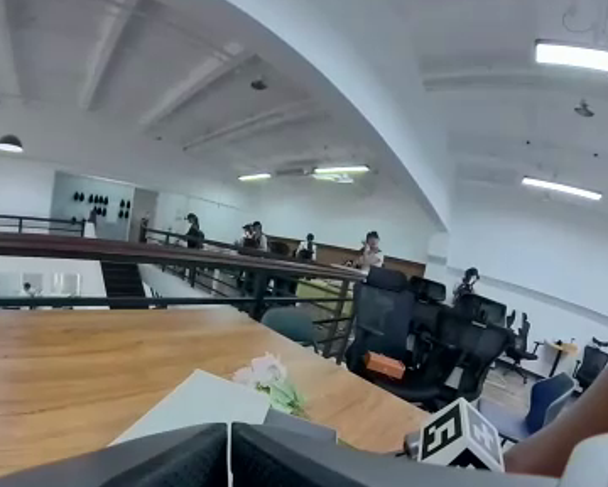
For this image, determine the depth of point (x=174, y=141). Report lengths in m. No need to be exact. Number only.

5.69

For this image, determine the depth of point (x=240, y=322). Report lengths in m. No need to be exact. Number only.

0.95

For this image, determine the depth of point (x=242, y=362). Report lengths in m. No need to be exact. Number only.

0.62

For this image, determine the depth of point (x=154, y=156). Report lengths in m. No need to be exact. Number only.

5.44

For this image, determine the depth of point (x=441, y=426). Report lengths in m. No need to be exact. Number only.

0.21

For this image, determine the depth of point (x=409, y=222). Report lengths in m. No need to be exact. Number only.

5.76

